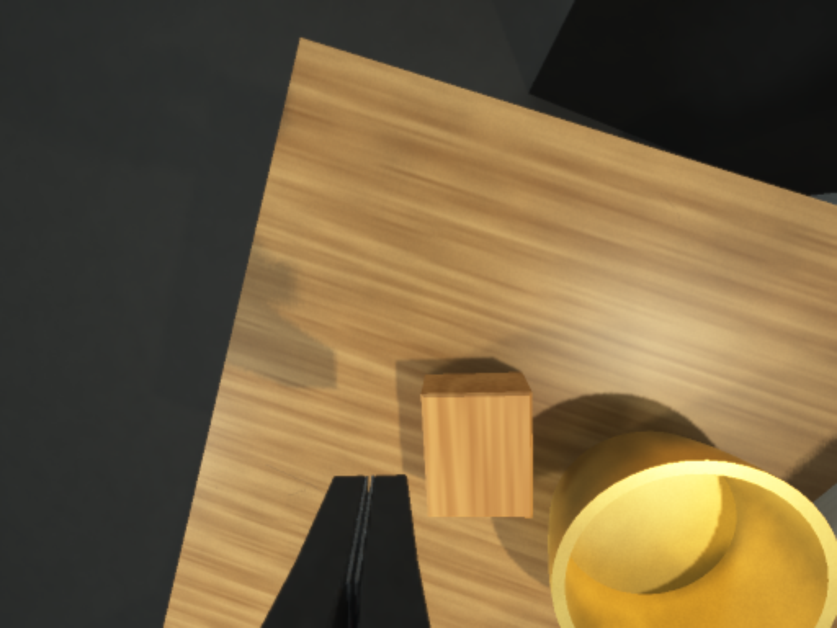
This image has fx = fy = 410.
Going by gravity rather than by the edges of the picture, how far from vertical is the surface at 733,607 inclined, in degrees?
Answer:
Approx. 13 degrees.
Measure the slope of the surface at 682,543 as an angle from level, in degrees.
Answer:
Approx. 0 degrees.
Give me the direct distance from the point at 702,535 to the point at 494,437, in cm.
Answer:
Approx. 9 centimetres.
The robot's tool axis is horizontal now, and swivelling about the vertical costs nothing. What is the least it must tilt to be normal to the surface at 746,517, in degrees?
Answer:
Approx. 15 degrees.
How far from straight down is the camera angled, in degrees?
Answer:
Approx. 11 degrees.
